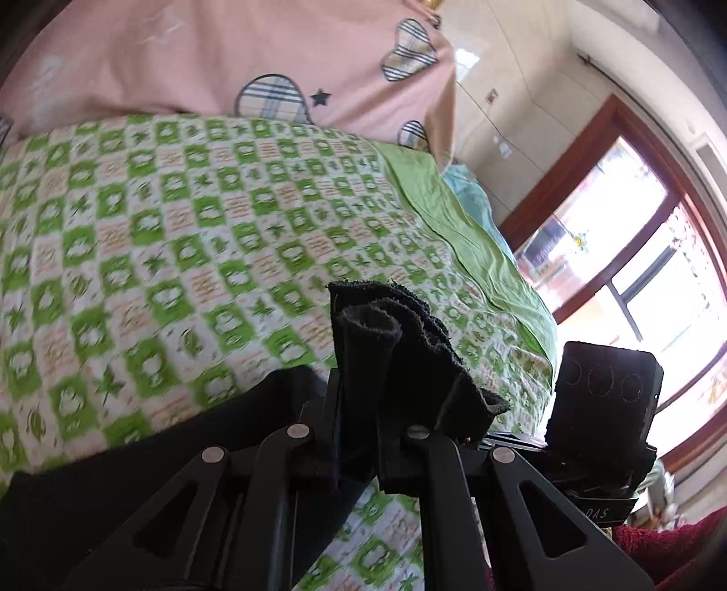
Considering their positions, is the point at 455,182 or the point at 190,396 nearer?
the point at 190,396

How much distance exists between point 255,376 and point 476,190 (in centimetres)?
159.8

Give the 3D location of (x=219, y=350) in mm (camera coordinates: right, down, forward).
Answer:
(-113, 37, 207)

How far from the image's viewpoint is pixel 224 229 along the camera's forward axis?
0.941ft

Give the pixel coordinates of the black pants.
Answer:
(390, 363)

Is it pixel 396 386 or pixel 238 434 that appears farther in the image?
pixel 238 434

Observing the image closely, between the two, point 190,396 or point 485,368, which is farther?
point 485,368

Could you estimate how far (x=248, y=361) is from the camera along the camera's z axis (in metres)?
0.216

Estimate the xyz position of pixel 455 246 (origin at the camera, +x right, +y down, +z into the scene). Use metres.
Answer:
(0.207, -0.125, 0.555)

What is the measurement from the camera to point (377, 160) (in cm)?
54.5

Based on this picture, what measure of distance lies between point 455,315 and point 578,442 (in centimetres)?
28.0

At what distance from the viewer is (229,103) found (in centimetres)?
33.4

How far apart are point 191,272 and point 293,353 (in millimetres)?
126

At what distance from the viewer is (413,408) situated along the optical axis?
0.091m

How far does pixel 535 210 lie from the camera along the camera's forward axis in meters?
1.542

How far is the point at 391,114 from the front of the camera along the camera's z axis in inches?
23.67

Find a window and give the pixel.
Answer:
(644,254)

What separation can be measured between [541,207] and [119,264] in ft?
6.806

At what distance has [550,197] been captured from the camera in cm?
144.1

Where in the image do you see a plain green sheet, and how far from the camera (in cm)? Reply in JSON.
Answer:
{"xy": [459, 237], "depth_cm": 60.2}
